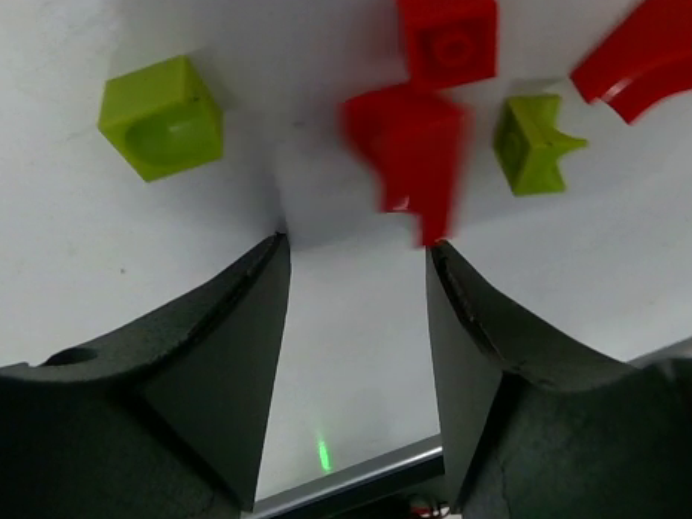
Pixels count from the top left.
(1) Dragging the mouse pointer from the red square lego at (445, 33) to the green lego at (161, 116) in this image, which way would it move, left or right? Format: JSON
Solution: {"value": "left"}
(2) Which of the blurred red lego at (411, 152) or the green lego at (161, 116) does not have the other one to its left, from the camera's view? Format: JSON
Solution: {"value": "the green lego"}
